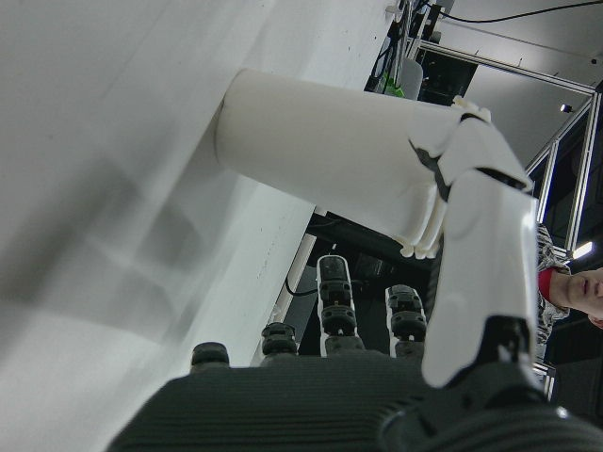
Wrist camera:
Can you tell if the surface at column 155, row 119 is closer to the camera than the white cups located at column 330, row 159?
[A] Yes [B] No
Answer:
[A]
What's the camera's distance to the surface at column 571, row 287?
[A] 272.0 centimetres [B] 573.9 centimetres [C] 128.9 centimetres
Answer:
[C]
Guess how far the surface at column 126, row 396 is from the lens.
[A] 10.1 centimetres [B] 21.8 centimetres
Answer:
[B]
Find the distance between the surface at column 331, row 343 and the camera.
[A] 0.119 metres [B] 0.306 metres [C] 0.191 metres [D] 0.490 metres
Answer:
[C]
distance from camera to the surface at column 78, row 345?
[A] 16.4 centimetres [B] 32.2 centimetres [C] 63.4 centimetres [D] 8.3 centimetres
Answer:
[A]
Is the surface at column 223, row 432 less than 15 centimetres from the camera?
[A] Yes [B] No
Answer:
[A]
